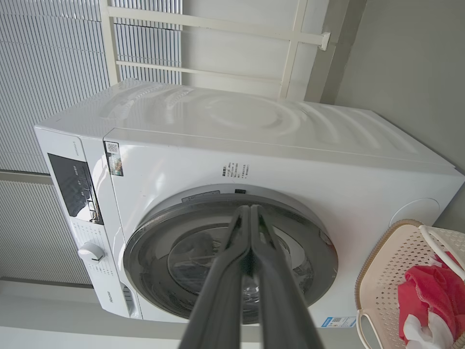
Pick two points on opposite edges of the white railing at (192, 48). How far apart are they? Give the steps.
Physical span ≈ 90.8 cm
Edge pixels: (104, 48), (326, 48)
Apparent span = 326 - 104 = 222 px
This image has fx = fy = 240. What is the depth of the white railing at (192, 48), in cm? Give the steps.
Depth = focal length × physical span / apparent span = 240 × 90.8 / 222 = 98.2 cm
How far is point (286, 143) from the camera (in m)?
0.431
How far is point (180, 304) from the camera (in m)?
0.590
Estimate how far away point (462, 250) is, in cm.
33.6
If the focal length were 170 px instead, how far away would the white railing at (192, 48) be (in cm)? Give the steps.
Depth = focal length × physical span / apparent span = 170 × 90.8 / 222 = 69.5 cm
